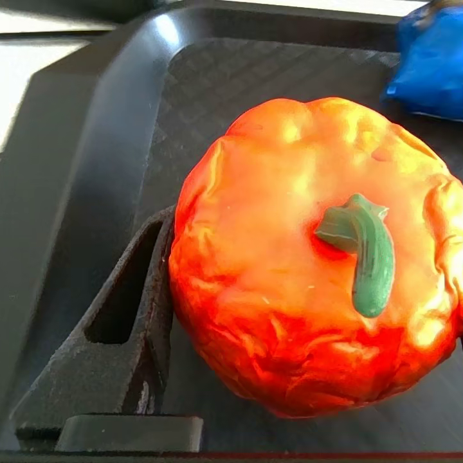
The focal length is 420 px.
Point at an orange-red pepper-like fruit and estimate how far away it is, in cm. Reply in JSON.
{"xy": [315, 357], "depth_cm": 7.8}
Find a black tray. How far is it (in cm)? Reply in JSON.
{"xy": [129, 105], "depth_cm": 16.8}
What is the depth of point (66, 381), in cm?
6.9
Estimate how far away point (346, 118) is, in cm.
9.5
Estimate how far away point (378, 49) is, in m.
0.208
